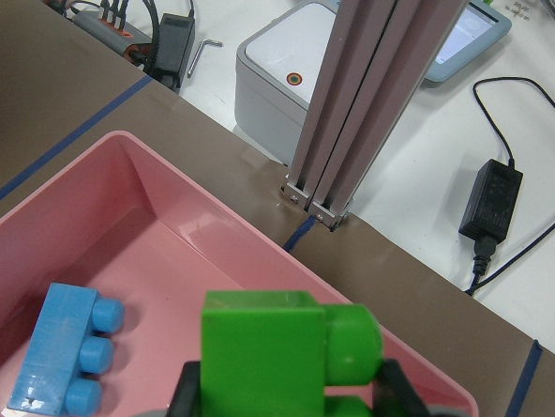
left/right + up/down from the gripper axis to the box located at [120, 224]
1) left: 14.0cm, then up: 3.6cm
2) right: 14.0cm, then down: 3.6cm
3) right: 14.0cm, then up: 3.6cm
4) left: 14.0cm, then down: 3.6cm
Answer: 1
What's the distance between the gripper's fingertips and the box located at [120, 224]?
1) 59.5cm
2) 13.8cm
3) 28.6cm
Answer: 3
